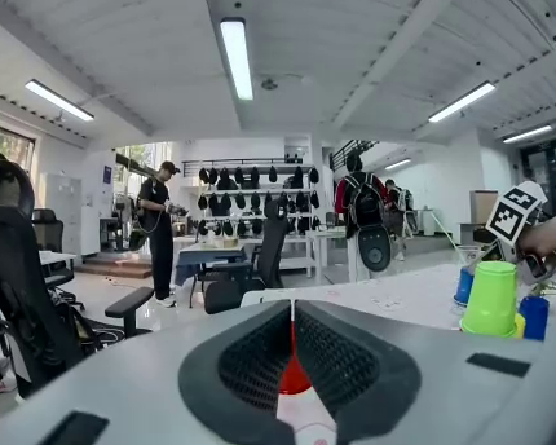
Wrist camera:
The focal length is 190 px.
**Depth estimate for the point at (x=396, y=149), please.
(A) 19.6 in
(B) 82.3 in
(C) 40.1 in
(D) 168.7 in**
D

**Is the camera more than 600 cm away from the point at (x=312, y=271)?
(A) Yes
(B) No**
B

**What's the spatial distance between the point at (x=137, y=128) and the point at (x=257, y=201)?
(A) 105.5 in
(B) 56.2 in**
A

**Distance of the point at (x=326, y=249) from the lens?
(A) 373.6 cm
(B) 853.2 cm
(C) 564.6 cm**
A

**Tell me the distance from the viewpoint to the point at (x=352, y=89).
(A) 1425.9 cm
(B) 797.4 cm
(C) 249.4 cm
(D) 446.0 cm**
C

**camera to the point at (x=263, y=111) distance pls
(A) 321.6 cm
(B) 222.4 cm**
A

